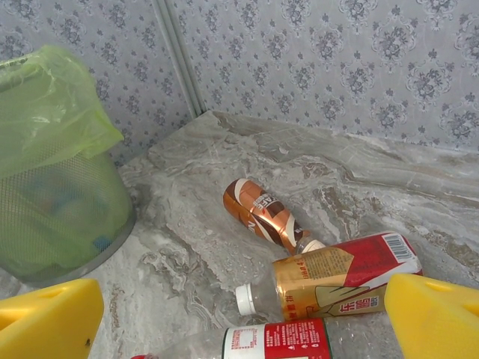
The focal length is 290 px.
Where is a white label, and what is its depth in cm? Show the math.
Position in the image: (400, 250)
Endpoints: (390, 233), (407, 260)
Span in the image = √((407 - 390)² + (260 - 233)²) = 32 px
Physical span ≈ 3.1 cm
Depth = focal length · physical span / span in the image = 290 · 3.1 / 32 = 28.1 cm
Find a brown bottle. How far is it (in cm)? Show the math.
Position in the image: (263, 215)
Endpoints: (260, 237), (284, 205)
Span in the image = √((284 - 260)² + (237 - 205)²) = 40 px
Physical span ≈ 5.2 cm
Depth = focal length · physical span / span in the image = 290 · 5.2 / 40 = 37.7 cm
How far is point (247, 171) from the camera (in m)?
0.563
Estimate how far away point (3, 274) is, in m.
0.488
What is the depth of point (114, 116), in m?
0.728
